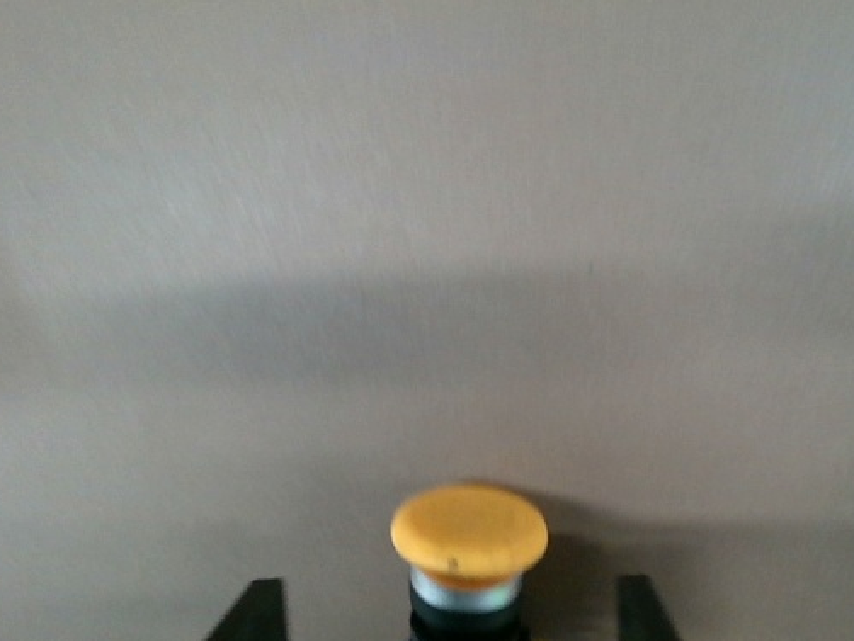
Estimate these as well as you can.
Input: From fingertips to the button @ [466, 602], what's the distance, in cm?
Output: 1.6 cm
